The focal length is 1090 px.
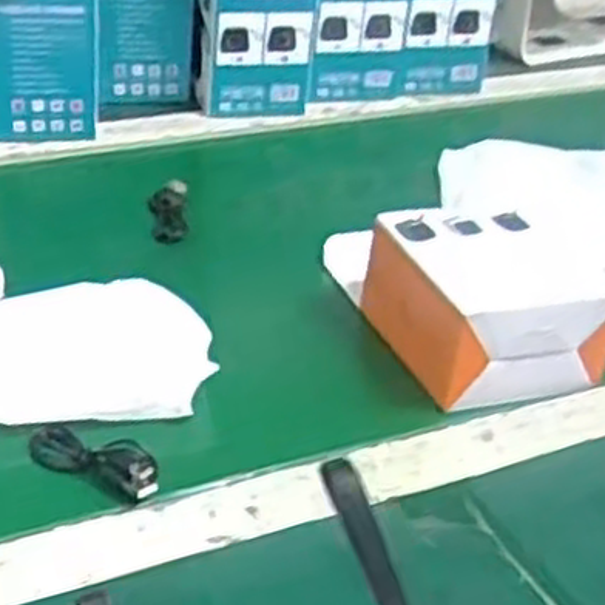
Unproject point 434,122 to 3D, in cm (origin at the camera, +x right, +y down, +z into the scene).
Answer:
(11.0, -15.1, 94.4)

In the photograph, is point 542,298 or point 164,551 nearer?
point 164,551

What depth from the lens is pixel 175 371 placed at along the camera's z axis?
1.885 feet

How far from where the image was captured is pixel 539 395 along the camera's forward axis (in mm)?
637

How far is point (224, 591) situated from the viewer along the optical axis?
0.456 meters

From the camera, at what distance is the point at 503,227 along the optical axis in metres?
0.652

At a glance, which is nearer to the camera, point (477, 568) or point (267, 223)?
point (477, 568)

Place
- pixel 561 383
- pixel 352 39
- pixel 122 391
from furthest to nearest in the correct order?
1. pixel 352 39
2. pixel 561 383
3. pixel 122 391

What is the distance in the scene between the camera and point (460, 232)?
64.7 centimetres

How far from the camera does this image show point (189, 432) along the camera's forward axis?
0.562m

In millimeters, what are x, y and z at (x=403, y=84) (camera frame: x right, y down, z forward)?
(91, -197, 1016)

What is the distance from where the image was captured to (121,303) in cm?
62.2

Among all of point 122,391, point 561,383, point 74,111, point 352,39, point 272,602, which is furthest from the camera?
point 352,39

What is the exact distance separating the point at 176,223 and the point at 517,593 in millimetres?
388

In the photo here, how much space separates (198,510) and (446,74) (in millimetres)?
634

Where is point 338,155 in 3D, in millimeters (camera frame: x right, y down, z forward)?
(31, -128, 970)

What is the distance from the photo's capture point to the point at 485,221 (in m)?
0.660

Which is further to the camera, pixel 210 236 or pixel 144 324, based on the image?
pixel 210 236

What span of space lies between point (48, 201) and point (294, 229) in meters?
0.230

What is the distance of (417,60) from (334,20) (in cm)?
9.7

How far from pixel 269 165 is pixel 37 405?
1.580ft

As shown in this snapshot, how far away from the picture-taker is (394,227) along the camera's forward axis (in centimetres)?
63.4

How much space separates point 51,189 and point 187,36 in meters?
0.179
